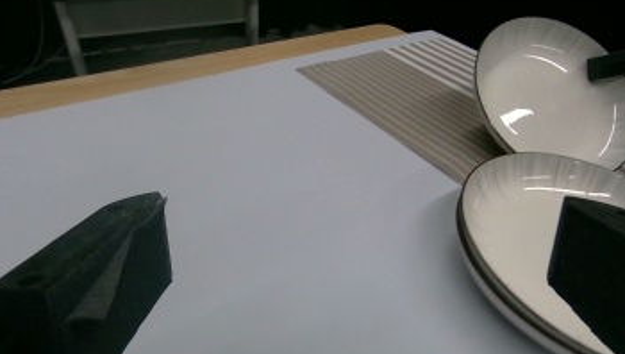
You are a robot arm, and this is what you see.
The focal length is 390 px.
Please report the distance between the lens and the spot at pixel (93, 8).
That's 144.4 cm.

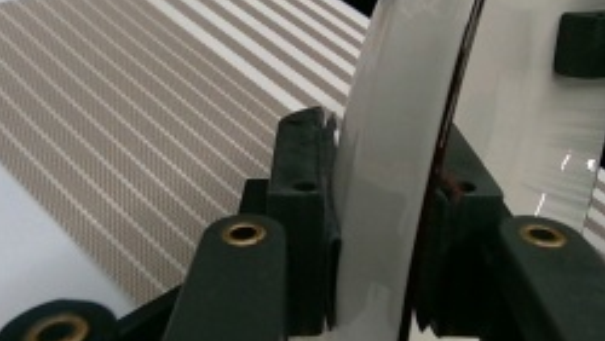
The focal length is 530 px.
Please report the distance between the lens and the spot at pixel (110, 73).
That's 31.3 cm.

